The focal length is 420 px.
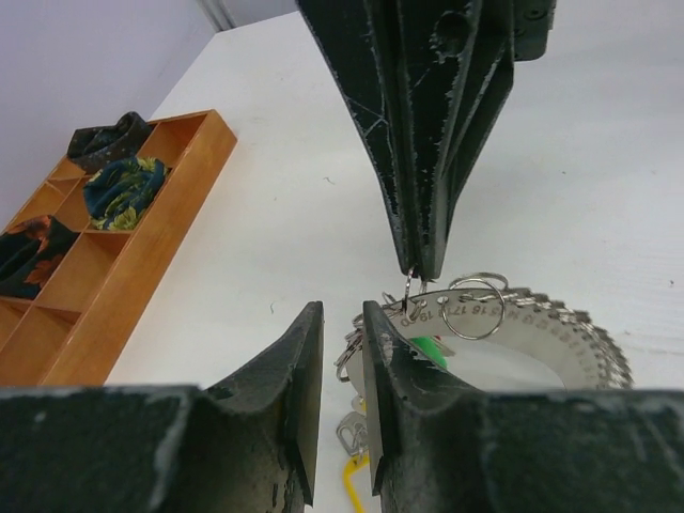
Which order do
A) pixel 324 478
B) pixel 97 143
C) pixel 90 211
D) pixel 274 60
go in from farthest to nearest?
1. pixel 274 60
2. pixel 97 143
3. pixel 90 211
4. pixel 324 478

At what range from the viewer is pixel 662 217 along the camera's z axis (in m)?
0.255

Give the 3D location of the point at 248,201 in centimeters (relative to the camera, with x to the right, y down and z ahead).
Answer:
(-10.2, -5.5, 42.6)

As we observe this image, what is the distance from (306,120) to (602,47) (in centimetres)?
29.1

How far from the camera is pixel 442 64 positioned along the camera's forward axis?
0.097m

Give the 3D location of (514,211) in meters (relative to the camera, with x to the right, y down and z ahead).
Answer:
(0.119, -0.032, 0.298)

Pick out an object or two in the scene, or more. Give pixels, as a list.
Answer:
- green tag (431, 351)
- numbered metal band (534, 321)

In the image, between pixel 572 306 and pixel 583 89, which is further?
pixel 583 89

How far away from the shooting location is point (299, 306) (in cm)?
32.4

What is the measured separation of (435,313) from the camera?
166 millimetres

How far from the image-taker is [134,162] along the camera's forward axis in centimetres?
43.0

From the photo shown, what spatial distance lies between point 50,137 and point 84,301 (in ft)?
0.887

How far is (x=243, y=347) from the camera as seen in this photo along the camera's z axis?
1.059 feet

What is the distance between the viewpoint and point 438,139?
0.110m

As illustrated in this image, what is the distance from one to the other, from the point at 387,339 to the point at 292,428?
4.4 cm

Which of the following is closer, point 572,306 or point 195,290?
point 572,306

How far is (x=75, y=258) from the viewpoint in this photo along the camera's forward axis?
0.416 meters

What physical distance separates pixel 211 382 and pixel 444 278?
19.1cm
